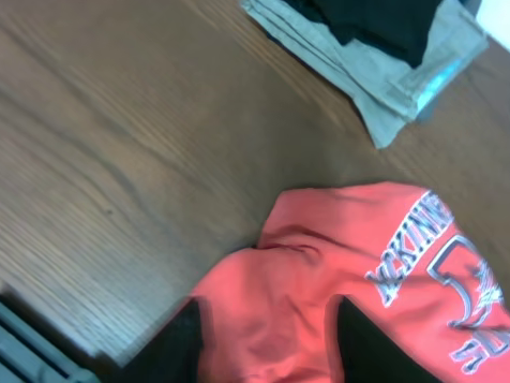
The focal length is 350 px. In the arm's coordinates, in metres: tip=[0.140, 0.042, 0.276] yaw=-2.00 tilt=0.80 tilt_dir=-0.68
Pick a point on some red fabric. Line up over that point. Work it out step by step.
Red fabric: pixel (270, 292)
Where the gripper would land: (200, 305)
Gap right in the picture ≈ 0.070 m
Gap up in the picture ≈ 0.013 m
Picture right, in the arm's axes = (cos(yaw), sin(yaw)) = (cos(-2.00), sin(-2.00)) = (-0.416, -0.909)
Picture up, in the arm's axes = (-sin(yaw), cos(yaw)) = (0.909, -0.416)
Move = gap right × picture right + gap up × picture up = 0.070 × (-0.416, -0.909) + 0.013 × (0.909, -0.416) = (-0.017, -0.069) m
Goal = tip + move = (0.140, 0.042) + (-0.017, -0.069) = (0.123, -0.027) m
Distance to move = √((-0.017)² + (-0.069)²) = 0.071 m
Already lined up (within 0.02 m)? 0.071 ≥ 0.02, so no
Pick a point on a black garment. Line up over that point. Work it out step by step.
Black garment: pixel (389, 21)
Where the gripper would land: (200, 305)
Gap right in the picture ≈ 0.198 m
Gap up in the picture ≈ 0.329 m
Picture right, in the arm's axes = (cos(yaw), sin(yaw)) = (cos(-2.00), sin(-2.00)) = (-0.416, -0.909)
Picture up, in the arm's axes = (-sin(yaw), cos(yaw)) = (0.909, -0.416)
Move = gap right × picture right + gap up × picture up = 0.198 × (-0.416, -0.909) + 0.329 × (0.909, -0.416) = (0.217, -0.317) m
Goal = tip + move = (0.140, 0.042) + (0.217, -0.317) = (0.357, -0.275) m
Distance to move = √(0.217² + (-0.317)²) = 0.384 m
Already lined up (within 0.02 m)? 0.384 ≥ 0.02, so no
